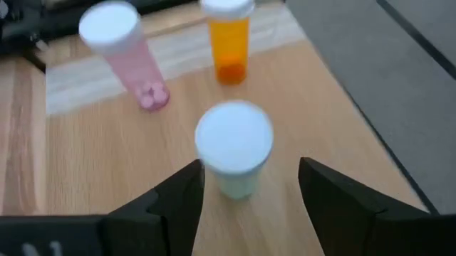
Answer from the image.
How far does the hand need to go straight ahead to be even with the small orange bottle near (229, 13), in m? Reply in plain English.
The forward distance from the fingertips along the gripper's pointing direction to the small orange bottle near (229, 13) is 0.022 m.

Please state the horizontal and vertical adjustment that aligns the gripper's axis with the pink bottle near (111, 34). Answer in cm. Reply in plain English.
The sideways and vertical offset from the gripper's axis to the pink bottle near (111, 34) is 6.2 cm to the left and 5.9 cm up.

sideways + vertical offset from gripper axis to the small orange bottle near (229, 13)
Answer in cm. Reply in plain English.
Aligning the claw with the small orange bottle near (229, 13) in the gripper frame takes 1.2 cm to the left and 6.8 cm up.

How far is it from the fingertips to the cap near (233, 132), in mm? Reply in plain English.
The Euclidean distance from the gripper fingertips to the cap near (233, 132) is 41 mm.

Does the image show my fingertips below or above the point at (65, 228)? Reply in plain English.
In the image, the fingertips are above the point at (65, 228).

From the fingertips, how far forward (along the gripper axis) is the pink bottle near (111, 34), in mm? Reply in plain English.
Measured along the approach axis, the fingertips are short of the pink bottle near (111, 34) by 10 mm.

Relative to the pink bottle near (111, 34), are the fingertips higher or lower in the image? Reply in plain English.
The fingertips are lower in the image.

